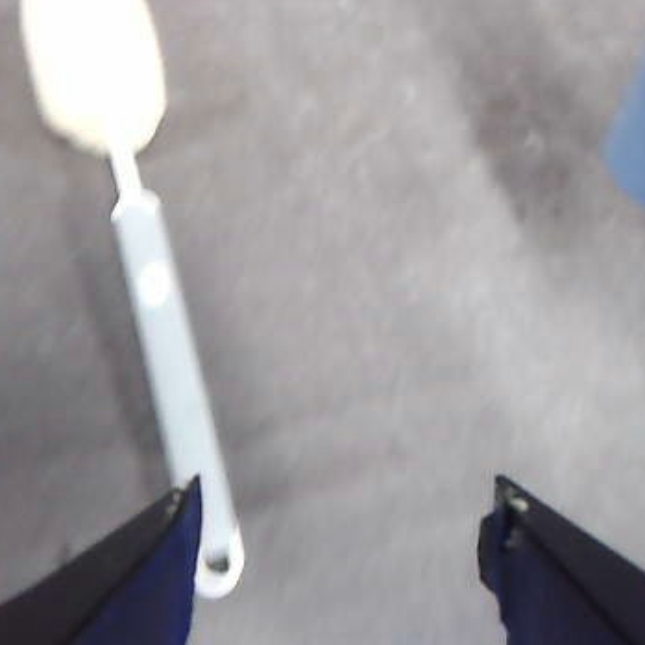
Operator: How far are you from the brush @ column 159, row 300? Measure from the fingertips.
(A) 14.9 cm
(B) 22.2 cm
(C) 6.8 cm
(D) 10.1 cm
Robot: (B) 22.2 cm
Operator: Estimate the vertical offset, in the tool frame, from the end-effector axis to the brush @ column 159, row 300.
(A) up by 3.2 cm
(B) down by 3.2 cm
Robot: (B) down by 3.2 cm
